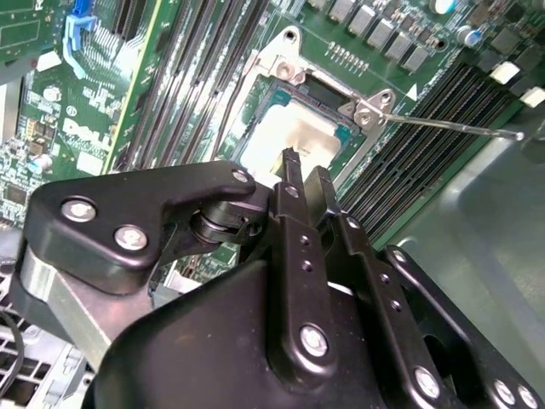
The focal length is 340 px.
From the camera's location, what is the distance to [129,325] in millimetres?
62

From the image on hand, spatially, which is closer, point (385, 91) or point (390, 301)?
point (390, 301)

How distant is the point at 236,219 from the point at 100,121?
117mm

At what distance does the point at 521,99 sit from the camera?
0.150 meters

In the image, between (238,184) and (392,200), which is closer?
(238,184)

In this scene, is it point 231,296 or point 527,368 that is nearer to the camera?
point 231,296

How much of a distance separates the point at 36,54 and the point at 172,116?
6.1cm

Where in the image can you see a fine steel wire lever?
[450, 126]

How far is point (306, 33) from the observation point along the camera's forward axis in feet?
0.500

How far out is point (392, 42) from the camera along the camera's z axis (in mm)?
148

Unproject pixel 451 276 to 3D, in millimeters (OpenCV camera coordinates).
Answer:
(92, 38, 170)

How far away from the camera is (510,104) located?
0.166 m

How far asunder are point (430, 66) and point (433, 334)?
0.123 m

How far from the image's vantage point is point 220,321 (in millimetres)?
66

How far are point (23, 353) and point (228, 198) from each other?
0.218m

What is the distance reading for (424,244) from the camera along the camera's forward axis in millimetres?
196

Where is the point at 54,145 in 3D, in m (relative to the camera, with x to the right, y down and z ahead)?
(-0.123, -0.032, 0.189)

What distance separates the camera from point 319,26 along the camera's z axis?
151 millimetres
